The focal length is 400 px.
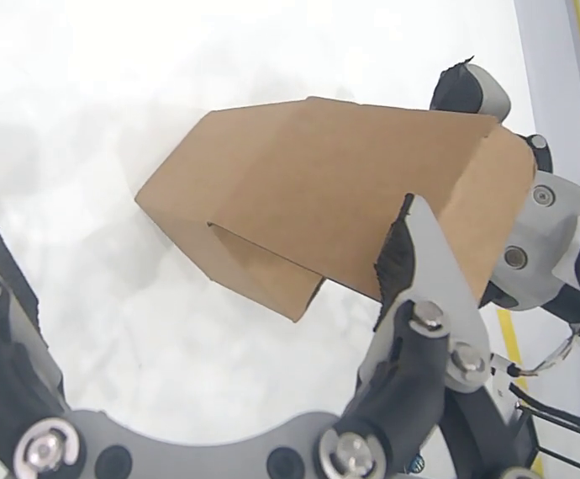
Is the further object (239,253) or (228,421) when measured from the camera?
(228,421)

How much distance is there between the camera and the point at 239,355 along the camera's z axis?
297mm

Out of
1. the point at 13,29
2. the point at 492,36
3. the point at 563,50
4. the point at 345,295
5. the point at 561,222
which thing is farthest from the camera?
the point at 563,50

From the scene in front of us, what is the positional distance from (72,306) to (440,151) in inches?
7.48

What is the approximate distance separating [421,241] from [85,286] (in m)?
0.173

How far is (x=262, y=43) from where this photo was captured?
0.868 ft

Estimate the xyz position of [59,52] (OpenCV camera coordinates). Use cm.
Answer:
(-11.4, -9.3, 17.4)

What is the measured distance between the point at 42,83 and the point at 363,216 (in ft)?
0.534

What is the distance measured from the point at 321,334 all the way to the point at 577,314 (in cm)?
17.5

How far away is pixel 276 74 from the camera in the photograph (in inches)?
10.93

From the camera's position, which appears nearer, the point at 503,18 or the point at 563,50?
the point at 503,18

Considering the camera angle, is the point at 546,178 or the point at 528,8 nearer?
the point at 546,178

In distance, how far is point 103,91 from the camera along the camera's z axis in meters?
0.194

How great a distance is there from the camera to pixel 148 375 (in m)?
0.246

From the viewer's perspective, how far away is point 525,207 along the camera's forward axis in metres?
0.237

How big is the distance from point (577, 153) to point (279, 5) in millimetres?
2982

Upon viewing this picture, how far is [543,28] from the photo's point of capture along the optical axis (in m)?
2.154

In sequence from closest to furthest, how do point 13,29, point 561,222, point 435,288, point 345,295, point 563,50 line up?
point 435,288
point 13,29
point 561,222
point 345,295
point 563,50

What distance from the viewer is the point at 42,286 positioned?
0.191 m

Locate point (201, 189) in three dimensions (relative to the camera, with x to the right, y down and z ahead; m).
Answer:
(-0.042, -0.024, 0.192)

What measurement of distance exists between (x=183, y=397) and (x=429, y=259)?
21.3 centimetres

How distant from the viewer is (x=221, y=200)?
18.0 cm

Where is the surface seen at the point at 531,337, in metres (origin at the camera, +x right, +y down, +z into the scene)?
(1.257, 0.502, 2.438)
